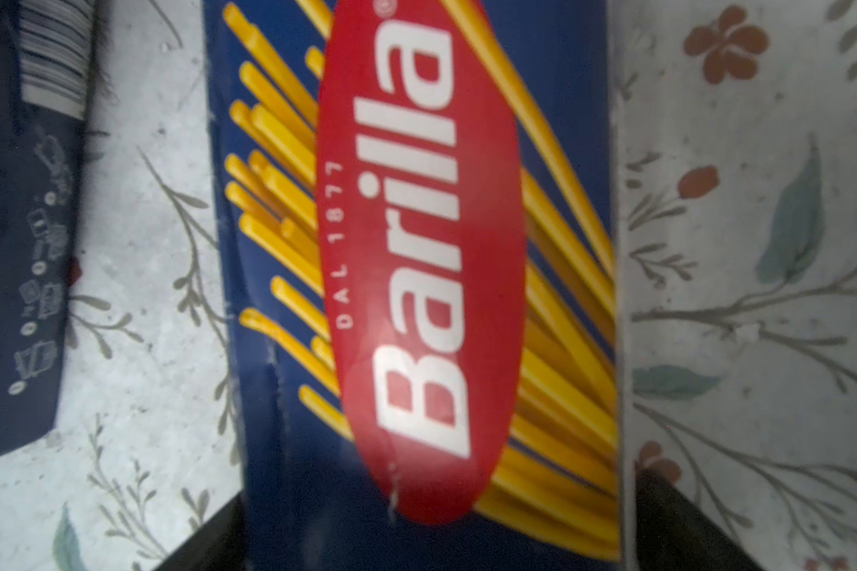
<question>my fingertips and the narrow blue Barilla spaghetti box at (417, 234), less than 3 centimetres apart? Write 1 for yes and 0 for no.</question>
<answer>0</answer>
